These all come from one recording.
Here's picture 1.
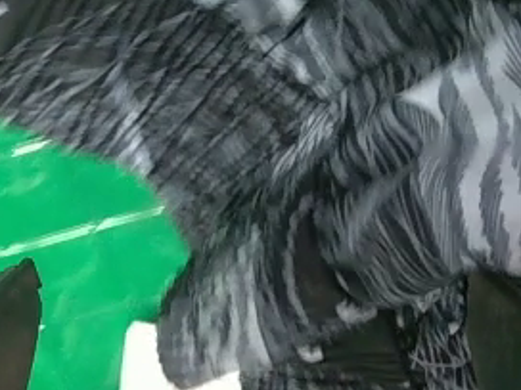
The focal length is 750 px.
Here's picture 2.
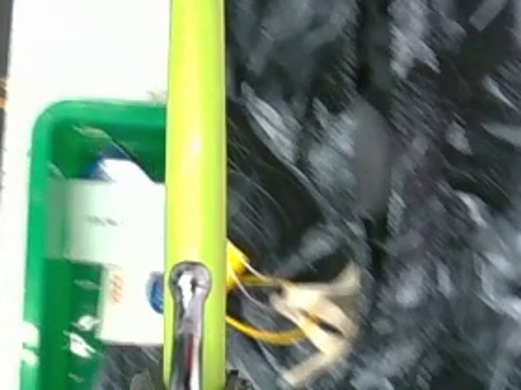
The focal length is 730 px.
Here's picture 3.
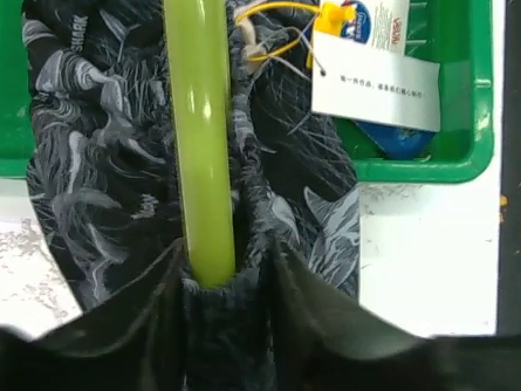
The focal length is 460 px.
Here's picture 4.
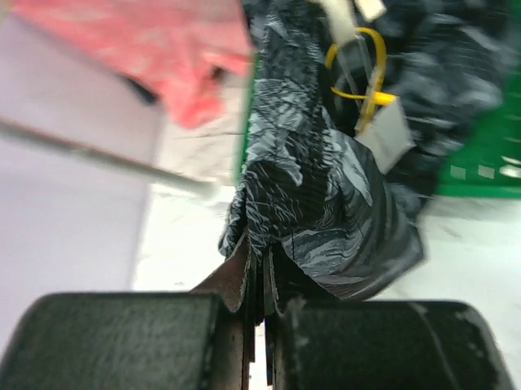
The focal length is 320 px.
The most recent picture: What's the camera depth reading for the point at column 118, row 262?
27.1 in.
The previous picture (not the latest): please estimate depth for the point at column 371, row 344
2.7 in.
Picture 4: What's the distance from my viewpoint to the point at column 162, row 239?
26.2 in.
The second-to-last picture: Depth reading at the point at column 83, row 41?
11.3 in.
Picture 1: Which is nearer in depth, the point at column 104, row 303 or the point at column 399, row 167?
The point at column 399, row 167.
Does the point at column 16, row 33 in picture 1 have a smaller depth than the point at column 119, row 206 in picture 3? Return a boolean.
True
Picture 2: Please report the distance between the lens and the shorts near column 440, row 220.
14.6 in.
